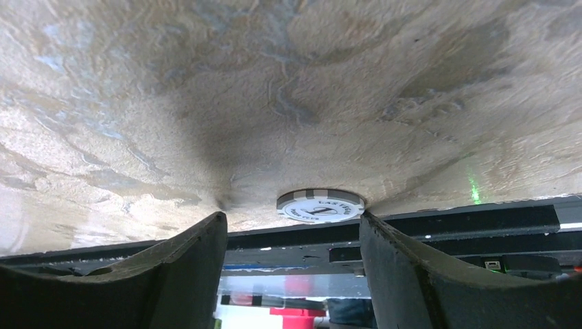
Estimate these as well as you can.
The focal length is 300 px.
The distance between the lens and the point at column 499, row 252 is 16.6 cm.
The distance between the lens and the point at column 62, row 264 is 37.5 cm.
From the viewpoint of this photo, the point at column 368, row 194 is 12.5 cm away.
The depth at the point at column 447, row 188 is 11.6 cm.
From the lens, the point at column 550, row 138 is about 8.1 cm away.
Going straight from the point at column 451, row 268 to the point at column 246, row 64 covers 7.0 cm.
From the viewpoint of this photo, the point at column 451, row 268 is 7.5 cm away.
From where the picture was taken, the point at column 246, row 64 is about 6.0 cm away.
